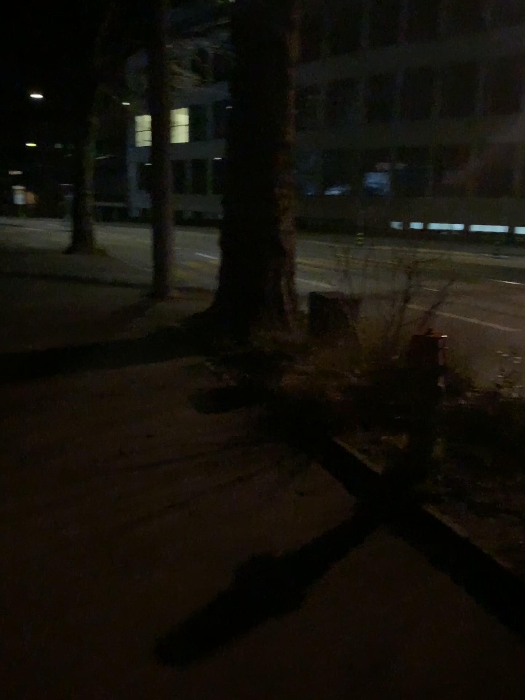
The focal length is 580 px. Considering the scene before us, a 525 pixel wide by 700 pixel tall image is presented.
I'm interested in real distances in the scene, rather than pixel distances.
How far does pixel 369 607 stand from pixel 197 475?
1.39m

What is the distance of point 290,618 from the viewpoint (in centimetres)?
219

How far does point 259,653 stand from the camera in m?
2.01

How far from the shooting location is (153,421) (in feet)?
13.8

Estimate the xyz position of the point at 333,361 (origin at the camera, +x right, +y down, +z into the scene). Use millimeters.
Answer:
(557, 144, 4496)

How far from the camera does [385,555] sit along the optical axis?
8.54 feet

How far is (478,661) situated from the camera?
1.99 m

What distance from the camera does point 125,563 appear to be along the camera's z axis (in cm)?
250

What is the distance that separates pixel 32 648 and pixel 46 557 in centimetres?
55

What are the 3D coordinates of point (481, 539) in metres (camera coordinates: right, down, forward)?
(0.98, 0.88, 2.61)

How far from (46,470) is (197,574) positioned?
1383mm

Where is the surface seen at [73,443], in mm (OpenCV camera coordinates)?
(-1215, 652, 3777)

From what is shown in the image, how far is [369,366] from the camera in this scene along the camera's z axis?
4.40 m

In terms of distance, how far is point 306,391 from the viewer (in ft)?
14.4

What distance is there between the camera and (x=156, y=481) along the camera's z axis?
3285 millimetres
